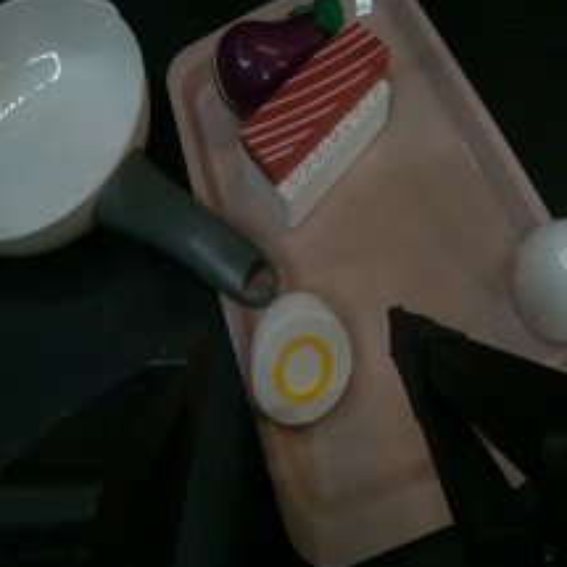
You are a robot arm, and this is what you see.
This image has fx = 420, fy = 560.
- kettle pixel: not found
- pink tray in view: yes
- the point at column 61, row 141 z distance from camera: 22.3 centimeters
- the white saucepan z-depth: 22.8 centimeters
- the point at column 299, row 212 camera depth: 19.4 centimeters
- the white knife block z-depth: white knife block not visible
